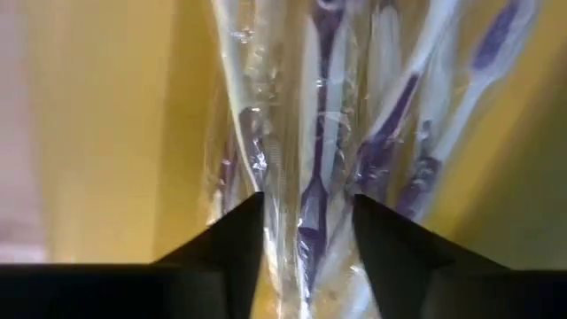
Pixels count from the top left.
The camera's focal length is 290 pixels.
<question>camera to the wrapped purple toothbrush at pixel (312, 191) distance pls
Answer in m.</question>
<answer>0.120m</answer>
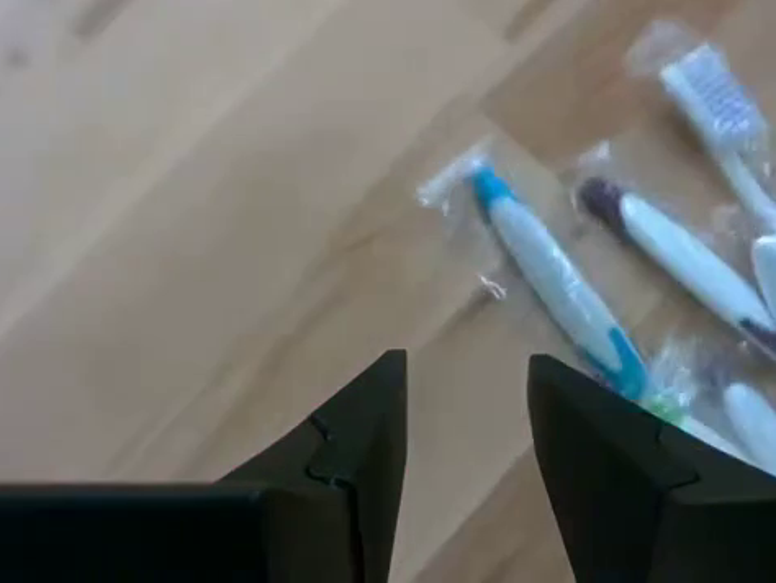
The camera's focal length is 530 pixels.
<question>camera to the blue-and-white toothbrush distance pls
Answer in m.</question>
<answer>0.163m</answer>
